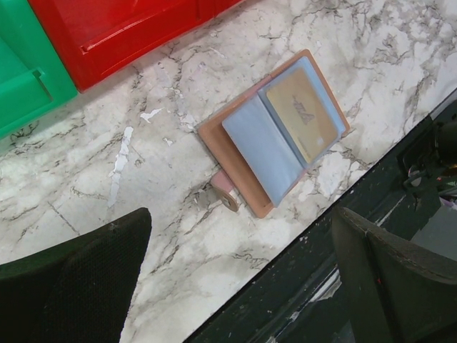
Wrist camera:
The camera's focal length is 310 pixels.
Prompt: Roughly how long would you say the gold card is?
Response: About 0.085 metres, I think.

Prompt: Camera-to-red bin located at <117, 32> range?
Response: 0.195 metres.

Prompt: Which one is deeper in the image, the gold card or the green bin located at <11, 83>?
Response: That would be the gold card.

